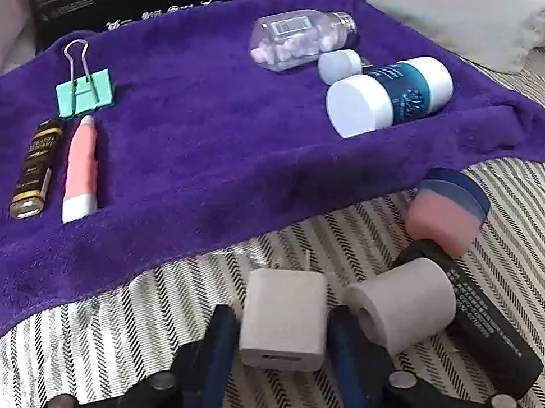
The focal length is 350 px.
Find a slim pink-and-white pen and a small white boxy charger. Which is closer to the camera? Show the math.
Slim pink-and-white pen: at (82, 170), depth ≈ 15.3 cm
Small white boxy charger: at (284, 327), depth ≈ 10.2 cm
Compare the depths: 10.2 < 15.3
Closer: small white boxy charger
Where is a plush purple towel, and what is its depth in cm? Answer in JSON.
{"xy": [202, 153], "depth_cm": 17.4}
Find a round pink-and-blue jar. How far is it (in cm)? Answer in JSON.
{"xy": [447, 212], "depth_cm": 13.6}
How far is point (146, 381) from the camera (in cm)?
7.5
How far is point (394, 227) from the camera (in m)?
0.153
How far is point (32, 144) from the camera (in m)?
0.171
